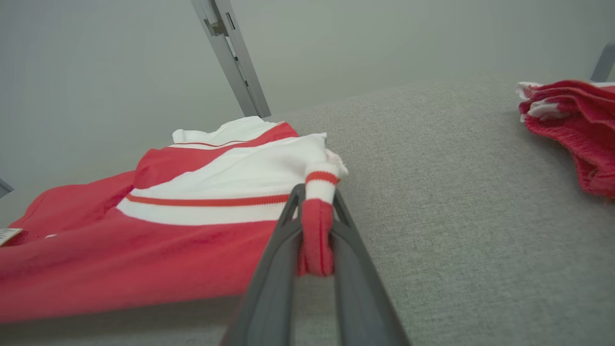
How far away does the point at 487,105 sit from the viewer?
248 millimetres

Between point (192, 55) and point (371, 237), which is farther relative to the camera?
point (192, 55)

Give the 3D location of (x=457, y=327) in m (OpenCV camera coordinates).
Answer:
(0.076, 0.079, 0.117)

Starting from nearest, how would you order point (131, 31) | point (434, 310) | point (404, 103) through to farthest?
point (434, 310), point (404, 103), point (131, 31)

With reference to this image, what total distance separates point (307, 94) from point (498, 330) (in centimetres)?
61.1

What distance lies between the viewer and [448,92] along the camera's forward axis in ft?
0.947

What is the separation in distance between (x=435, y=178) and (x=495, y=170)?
0.045m

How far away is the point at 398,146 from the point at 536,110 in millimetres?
112

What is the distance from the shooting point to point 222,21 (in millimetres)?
539

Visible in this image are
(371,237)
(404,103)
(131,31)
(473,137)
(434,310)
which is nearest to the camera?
(434,310)

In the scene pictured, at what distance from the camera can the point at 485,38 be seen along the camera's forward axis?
0.560m

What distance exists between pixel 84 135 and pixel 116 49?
1.037ft

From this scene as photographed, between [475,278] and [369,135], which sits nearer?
[475,278]

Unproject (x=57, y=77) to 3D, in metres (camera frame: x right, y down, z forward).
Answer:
(-0.652, -0.247, 0.588)

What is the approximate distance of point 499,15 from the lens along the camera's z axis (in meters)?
0.532

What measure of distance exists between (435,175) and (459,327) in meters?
0.109

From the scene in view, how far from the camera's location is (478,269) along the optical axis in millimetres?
133

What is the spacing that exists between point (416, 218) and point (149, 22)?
2.235 ft

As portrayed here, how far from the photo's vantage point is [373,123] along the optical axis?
27.1 centimetres

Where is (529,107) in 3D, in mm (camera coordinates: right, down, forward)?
(198, -57, 204)

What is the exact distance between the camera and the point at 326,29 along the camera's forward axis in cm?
55.0

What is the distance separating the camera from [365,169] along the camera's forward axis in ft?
0.704

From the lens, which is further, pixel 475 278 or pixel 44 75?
pixel 44 75
